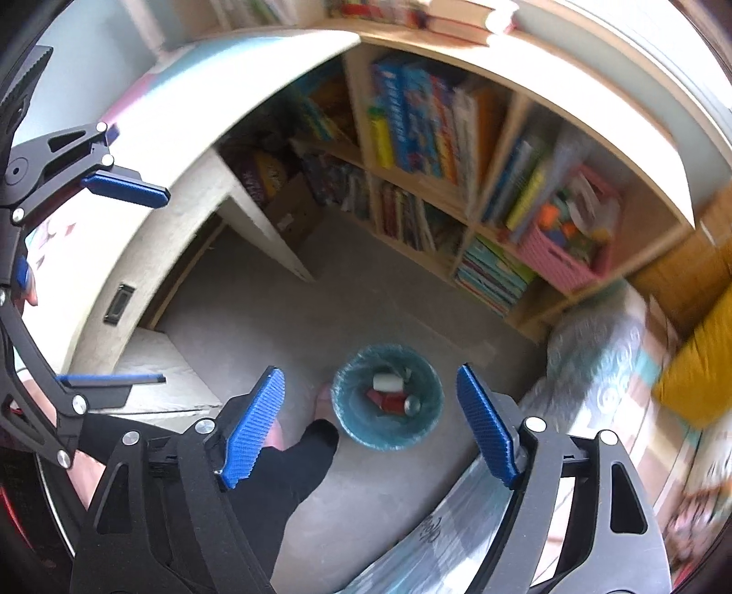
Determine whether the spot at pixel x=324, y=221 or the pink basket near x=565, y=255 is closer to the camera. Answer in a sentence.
From the camera's viewpoint, the closer of the spot at pixel x=324, y=221 and the pink basket near x=565, y=255 is the pink basket near x=565, y=255.
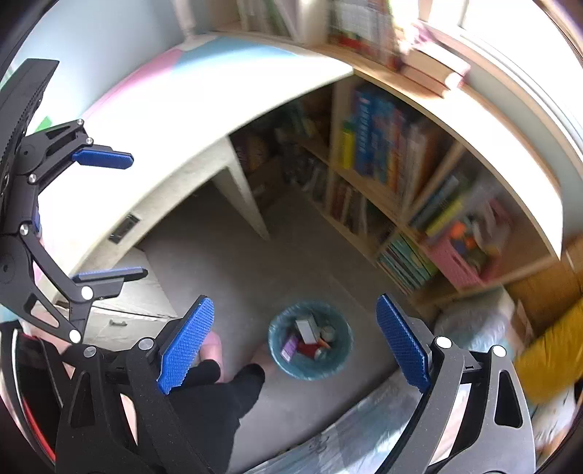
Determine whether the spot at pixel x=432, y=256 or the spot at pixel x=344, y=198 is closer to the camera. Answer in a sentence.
From the camera's viewpoint, the closer of the spot at pixel x=432, y=256 and the spot at pixel x=344, y=198 is the spot at pixel x=432, y=256.
